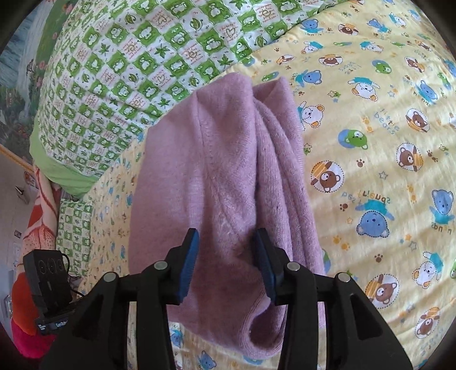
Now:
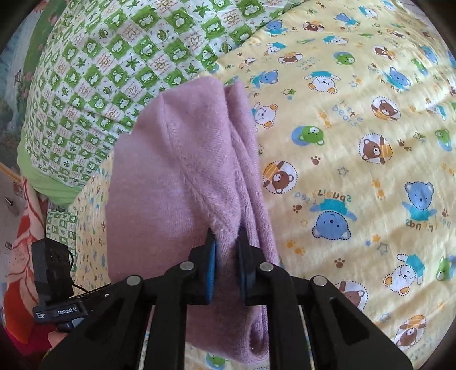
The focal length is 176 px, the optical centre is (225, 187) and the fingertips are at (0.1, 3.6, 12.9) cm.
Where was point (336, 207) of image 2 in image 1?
[377, 208]
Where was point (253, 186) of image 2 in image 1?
[296, 181]
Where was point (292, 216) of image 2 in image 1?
[339, 214]
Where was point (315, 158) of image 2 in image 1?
[360, 161]
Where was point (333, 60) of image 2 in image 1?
[372, 68]
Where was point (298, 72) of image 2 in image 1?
[341, 75]
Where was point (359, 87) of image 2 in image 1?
[396, 97]
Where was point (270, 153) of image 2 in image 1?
[319, 152]
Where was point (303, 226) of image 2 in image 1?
[349, 223]
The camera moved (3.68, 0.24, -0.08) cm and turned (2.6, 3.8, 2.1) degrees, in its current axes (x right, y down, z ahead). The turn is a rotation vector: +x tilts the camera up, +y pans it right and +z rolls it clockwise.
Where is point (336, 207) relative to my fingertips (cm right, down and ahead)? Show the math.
Match in image 1: (377, 208)
Lens distortion: too large to triangulate
Depth by eye ≈ 11.2 cm
Right of the camera ≈ 8.2 cm
Down from the camera ≈ 1.5 cm
Offset = (right, down, depth) - fingertips = (8.2, 1.5, 11.2) - (0.1, 3.6, 12.9) = (8.1, -2.1, -1.7) cm
Between the fingers? no
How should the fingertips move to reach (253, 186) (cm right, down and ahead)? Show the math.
Match in image 1: (296, 181)
Lens distortion: too large to triangulate
Depth by eye ≈ 13.9 cm
Right of the camera = (x - centre x) · depth / focal length = (253 - 225) · 13.9 / 176 = 2.2 cm
Down from the camera = (y - centre y) · depth / focal length = (186 - 187) · 13.9 / 176 = -0.1 cm
Offset = (right, down, depth) - fingertips = (2.2, -0.1, 13.9) - (0.1, 3.6, 12.9) = (2.1, -3.7, 1.0) cm
Between the fingers? no
